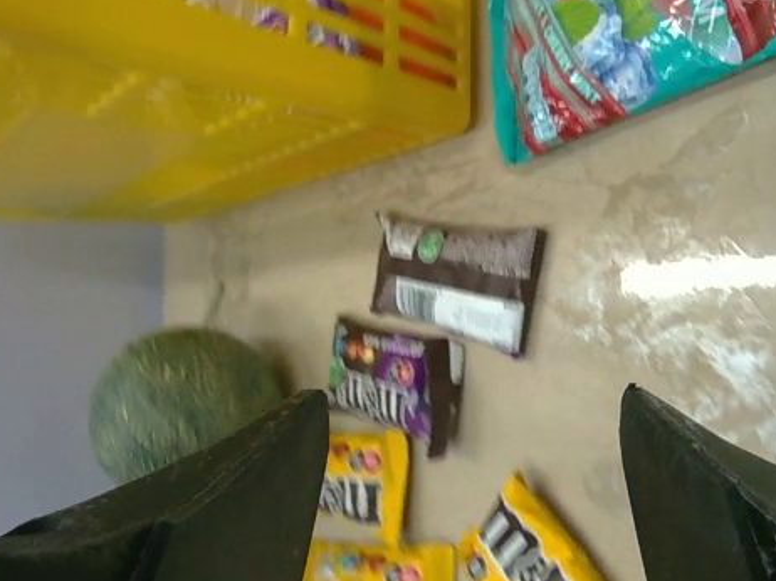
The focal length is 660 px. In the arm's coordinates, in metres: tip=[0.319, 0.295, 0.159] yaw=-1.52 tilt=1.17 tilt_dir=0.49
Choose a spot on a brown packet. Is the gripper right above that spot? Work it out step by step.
Brown packet: at (466, 281)
Where the gripper would land: (739, 402)
Offset right in the picture ≈ -0.122 m
Offset up in the picture ≈ 0.058 m
Picture right, in the arm's axes = (cos(yaw), sin(yaw)) = (cos(-1.52), sin(-1.52)) = (0.051, -0.999)
Picture up, in the arm's axes = (-sin(yaw), cos(yaw)) = (0.999, 0.051)
Move = offset right × picture right + offset up × picture up = -0.122 × (0.051, -0.999) + 0.058 × (0.999, 0.051) = (0.052, 0.125) m
New position = tip + move = (0.319, 0.295) + (0.052, 0.125) = (0.371, 0.420) m
Distance to move = √(0.052² + 0.125²) = 0.135 m
Lined up (within 0.02 m)? 0.135 ≥ 0.02, so no
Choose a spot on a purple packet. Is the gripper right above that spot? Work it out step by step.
Purple packet: at (393, 378)
Where the gripper would land: (739, 402)
Offset right in the picture ≈ -0.180 m
Offset up in the picture ≈ 0.013 m
Picture right, in the arm's axes = (cos(yaw), sin(yaw)) = (cos(-1.52), sin(-1.52)) = (0.051, -0.999)
Picture up, in the arm's axes = (-sin(yaw), cos(yaw)) = (0.999, 0.051)
Move = offset right × picture right + offset up × picture up = -0.180 × (0.051, -0.999) + 0.013 × (0.999, 0.051) = (0.004, 0.180) m
New position = tip + move = (0.319, 0.295) + (0.004, 0.180) = (0.323, 0.475) m
Distance to move = √(0.004² + 0.180²) = 0.180 m
Lined up (within 0.02 m)? 0.180 ≥ 0.02, so no
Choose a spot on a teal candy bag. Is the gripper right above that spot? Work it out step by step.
Teal candy bag: at (622, 12)
Where the gripper would land: (739, 402)
Offset right in the picture ≈ -0.021 m
Offset up in the picture ≈ 0.147 m
Picture right, in the arm's axes = (cos(yaw), sin(yaw)) = (cos(-1.52), sin(-1.52)) = (0.051, -0.999)
Picture up, in the arm's axes = (-sin(yaw), cos(yaw)) = (0.999, 0.051)
Move = offset right × picture right + offset up × picture up = -0.021 × (0.051, -0.999) + 0.147 × (0.999, 0.051) = (0.146, 0.028) m
New position = tip + move = (0.319, 0.295) + (0.146, 0.028) = (0.465, 0.323) m
Distance to move = √(0.146² + 0.028²) = 0.149 m
Lined up (within 0.02 m)? 0.149 ≥ 0.02, so no
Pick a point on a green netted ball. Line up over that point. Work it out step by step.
Green netted ball: at (178, 390)
Where the gripper would land: (739, 402)
Offset right in the picture ≈ -0.299 m
Offset up in the picture ≈ 0.007 m
Picture right, in the arm's axes = (cos(yaw), sin(yaw)) = (cos(-1.52), sin(-1.52)) = (0.051, -0.999)
Picture up, in the arm's axes = (-sin(yaw), cos(yaw)) = (0.999, 0.051)
Move = offset right × picture right + offset up × picture up = -0.299 × (0.051, -0.999) + 0.007 × (0.999, 0.051) = (-0.008, 0.299) m
New position = tip + move = (0.319, 0.295) + (-0.008, 0.299) = (0.311, 0.594) m
Distance to move = √((-0.008)² + 0.299²) = 0.299 m
Lined up before moving (within 0.02 m)? 0.299 ≥ 0.02, so no
